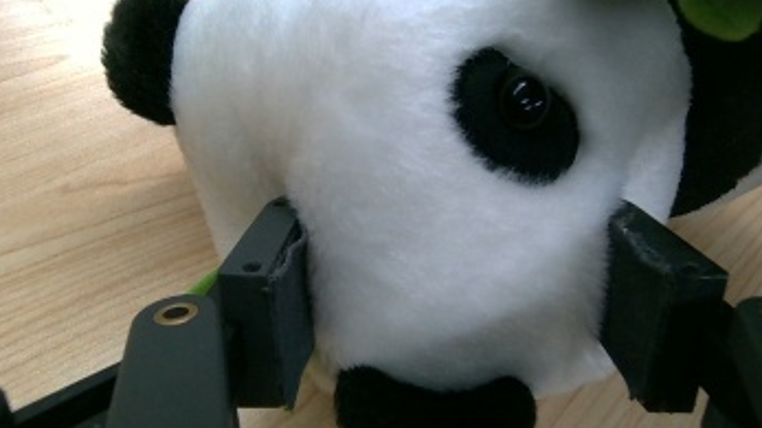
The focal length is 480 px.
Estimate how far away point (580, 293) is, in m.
0.09
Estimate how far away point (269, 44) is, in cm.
10.1
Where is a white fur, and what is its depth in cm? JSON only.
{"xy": [460, 257], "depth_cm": 9.0}
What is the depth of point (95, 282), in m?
0.14
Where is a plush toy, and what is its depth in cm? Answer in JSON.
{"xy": [460, 97], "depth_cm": 8.6}
